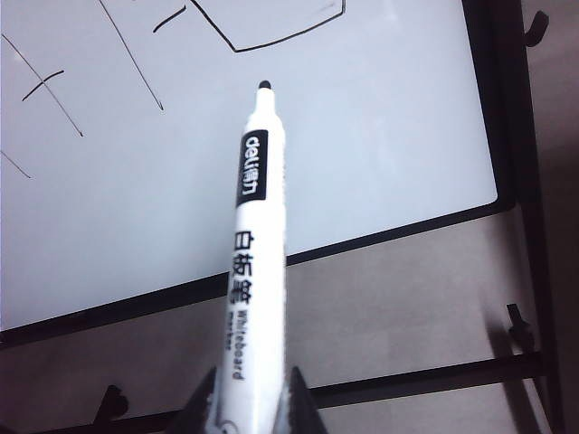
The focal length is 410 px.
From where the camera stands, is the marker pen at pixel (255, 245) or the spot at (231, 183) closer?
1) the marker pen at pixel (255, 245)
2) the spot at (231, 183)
1
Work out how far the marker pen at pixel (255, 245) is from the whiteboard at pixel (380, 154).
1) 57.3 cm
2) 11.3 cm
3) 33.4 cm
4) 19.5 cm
3
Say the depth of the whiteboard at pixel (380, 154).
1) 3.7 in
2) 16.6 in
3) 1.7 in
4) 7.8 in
2
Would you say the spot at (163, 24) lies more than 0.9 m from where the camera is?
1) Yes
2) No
2
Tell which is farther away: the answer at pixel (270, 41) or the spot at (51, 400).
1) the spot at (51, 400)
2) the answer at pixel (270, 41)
1
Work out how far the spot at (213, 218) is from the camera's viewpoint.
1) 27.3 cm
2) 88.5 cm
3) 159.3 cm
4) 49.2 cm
4
